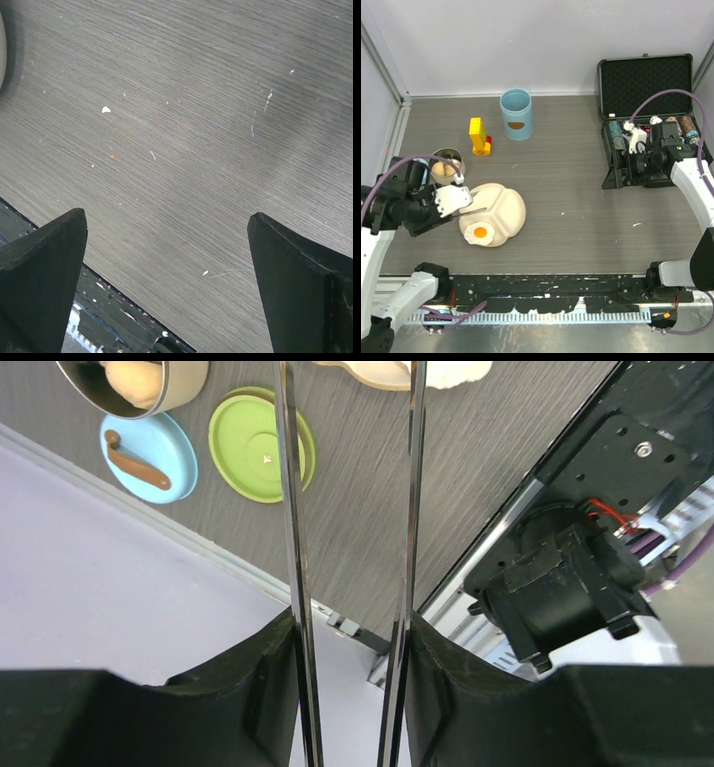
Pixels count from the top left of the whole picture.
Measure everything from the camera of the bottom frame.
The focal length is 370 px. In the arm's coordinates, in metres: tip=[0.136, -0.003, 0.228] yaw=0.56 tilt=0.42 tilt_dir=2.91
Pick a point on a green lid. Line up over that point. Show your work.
Green lid: pixel (261, 442)
Where the gripper would land: (427, 457)
Offset right in the image ≈ -0.158 m
Offset up in the image ≈ 0.004 m
Image right, in the arm's axes = (cos(yaw), sin(yaw)) = (cos(0.56), sin(0.56)) = (0.847, 0.531)
Image up, in the arm's axes = (-sin(yaw), cos(yaw)) = (-0.531, 0.847)
Move = offset right × image right + offset up × image up = -0.158 × (0.847, 0.531) + 0.004 × (-0.531, 0.847) = (-0.136, -0.081) m
New position = tip + move = (0.136, -0.003) + (-0.136, -0.081) = (0.000, -0.084) m
Distance to move = √((-0.136)² + (-0.081)²) = 0.158 m
Already lined up (within 0.02 m)? 0.158 ≥ 0.02, so no
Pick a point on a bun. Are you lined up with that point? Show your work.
Bun: pixel (135, 382)
Where the gripper would land: (427, 457)
Offset right in the image ≈ -0.240 m
Offset up in the image ≈ 0.060 m
Image right, in the arm's axes = (cos(yaw), sin(yaw)) = (cos(0.56), sin(0.56)) = (0.847, 0.531)
Image up, in the arm's axes = (-sin(yaw), cos(yaw)) = (-0.531, 0.847)
Move = offset right × image right + offset up × image up = -0.240 × (0.847, 0.531) + 0.060 × (-0.531, 0.847) = (-0.235, -0.077) m
New position = tip + move = (0.136, -0.003) + (-0.235, -0.077) = (-0.099, -0.080) m
Distance to move = √((-0.235)² + (-0.077)²) = 0.247 m
Lined up (within 0.02 m)? 0.247 ≥ 0.02, so no
